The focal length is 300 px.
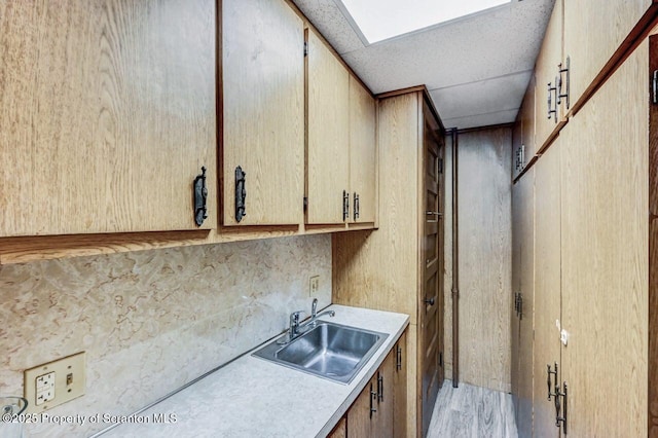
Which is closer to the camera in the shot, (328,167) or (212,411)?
(212,411)

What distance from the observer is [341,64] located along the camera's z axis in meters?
1.55

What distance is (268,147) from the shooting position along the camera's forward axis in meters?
1.03

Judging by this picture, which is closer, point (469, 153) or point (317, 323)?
point (317, 323)

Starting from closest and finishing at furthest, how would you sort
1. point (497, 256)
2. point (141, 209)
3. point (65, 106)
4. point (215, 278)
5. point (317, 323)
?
point (65, 106)
point (141, 209)
point (215, 278)
point (317, 323)
point (497, 256)

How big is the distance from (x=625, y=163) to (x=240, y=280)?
4.33ft

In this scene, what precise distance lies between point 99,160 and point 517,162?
244 centimetres

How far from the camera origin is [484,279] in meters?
2.75

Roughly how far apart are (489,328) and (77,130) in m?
3.13

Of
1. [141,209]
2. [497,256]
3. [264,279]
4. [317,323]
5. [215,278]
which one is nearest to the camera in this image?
[141,209]

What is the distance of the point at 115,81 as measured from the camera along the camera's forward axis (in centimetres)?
61

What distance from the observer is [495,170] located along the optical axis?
270cm

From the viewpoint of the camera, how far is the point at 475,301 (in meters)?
2.79

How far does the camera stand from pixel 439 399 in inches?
104

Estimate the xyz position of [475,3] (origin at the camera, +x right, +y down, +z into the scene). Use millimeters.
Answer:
(564, -829, 1160)

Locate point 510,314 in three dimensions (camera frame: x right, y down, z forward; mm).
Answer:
(1591, 834, 2643)

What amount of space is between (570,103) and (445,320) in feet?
7.86

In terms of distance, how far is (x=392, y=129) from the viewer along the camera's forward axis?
1.97 metres

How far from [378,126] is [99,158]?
1.69 m

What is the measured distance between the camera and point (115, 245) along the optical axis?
2.05 ft

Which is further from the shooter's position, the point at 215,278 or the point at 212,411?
the point at 215,278

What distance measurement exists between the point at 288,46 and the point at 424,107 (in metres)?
1.14

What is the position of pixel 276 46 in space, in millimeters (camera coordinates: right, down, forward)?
(-189, -613, 1073)
